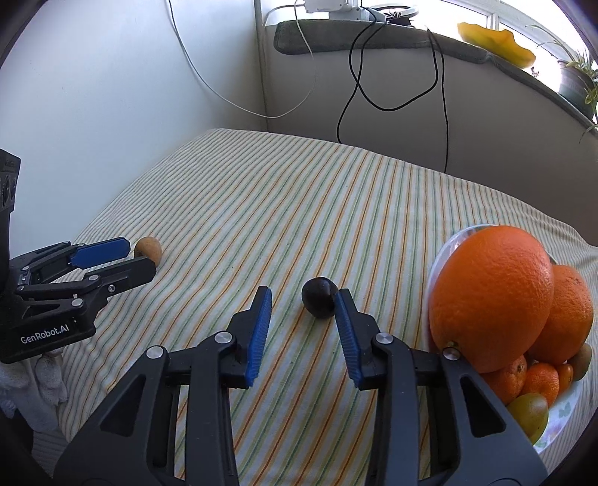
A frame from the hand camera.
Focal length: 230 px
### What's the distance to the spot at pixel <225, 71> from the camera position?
34.0 centimetres

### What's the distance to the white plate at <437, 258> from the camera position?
12.1 centimetres

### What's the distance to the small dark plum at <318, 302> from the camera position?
12.8 centimetres

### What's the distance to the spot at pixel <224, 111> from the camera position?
38.7 centimetres

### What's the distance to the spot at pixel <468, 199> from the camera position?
20.7 centimetres

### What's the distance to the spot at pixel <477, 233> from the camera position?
8.3 centimetres

